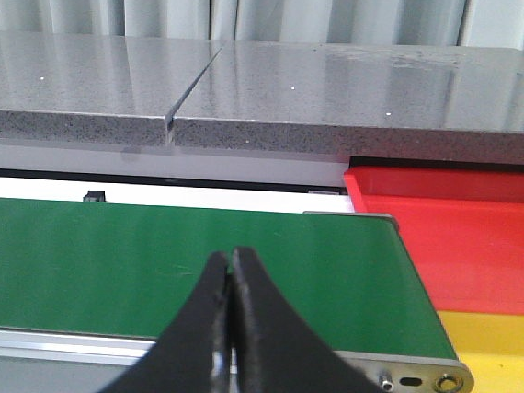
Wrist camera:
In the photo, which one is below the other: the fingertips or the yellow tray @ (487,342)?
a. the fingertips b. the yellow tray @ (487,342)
b

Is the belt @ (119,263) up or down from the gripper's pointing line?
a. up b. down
b

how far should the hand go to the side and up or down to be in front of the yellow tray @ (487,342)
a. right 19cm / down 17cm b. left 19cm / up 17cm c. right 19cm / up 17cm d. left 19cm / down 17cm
a

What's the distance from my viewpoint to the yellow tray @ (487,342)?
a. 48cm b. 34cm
b

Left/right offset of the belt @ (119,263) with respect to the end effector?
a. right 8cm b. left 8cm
b

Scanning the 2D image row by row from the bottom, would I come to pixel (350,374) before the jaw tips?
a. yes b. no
a

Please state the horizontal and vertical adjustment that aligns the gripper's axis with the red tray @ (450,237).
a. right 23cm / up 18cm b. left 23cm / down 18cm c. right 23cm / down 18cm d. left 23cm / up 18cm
c

